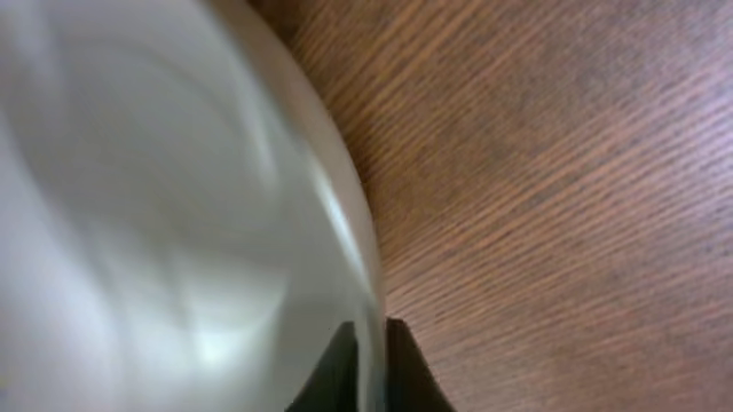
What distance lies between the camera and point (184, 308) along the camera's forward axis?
0.473 ft

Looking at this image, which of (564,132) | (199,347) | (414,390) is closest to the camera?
(414,390)

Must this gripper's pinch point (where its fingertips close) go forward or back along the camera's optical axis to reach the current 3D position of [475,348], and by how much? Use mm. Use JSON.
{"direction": "forward", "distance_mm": 27}

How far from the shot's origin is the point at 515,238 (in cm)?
10.1

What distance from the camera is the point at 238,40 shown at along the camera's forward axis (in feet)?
0.315

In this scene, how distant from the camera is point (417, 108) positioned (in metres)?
0.094

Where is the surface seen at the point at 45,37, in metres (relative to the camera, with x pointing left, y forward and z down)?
(0.096, 0.111, -0.050)

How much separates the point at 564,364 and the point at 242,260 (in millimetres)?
109

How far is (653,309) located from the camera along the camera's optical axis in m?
0.099

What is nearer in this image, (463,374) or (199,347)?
(463,374)

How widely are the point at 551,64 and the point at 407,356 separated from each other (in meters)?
0.069

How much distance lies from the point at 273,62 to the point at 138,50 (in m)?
0.042

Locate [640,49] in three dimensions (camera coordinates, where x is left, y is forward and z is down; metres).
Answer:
(-0.057, 0.076, -0.032)

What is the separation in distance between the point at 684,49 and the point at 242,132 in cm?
10.5

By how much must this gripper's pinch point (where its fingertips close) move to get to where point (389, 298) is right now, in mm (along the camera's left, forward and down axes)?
(-9, 28, -4)

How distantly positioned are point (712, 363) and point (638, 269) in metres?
0.036

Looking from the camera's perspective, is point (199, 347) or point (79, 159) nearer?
point (79, 159)

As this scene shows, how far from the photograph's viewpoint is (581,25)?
7.7 cm

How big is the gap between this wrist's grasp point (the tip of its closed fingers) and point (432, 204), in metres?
0.041

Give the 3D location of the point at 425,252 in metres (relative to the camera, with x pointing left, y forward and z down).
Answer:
(-0.019, 0.111, 0.014)

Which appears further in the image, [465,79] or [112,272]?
[112,272]

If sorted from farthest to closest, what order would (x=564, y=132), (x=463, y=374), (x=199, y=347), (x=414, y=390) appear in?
1. (x=199, y=347)
2. (x=463, y=374)
3. (x=564, y=132)
4. (x=414, y=390)

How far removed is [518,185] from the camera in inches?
3.74

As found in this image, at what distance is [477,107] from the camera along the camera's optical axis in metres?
0.090

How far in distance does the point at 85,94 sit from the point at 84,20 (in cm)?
2.3

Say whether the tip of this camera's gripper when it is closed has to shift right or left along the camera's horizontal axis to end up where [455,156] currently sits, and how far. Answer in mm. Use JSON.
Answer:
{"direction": "right", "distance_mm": 24}

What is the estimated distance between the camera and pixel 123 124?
0.117m
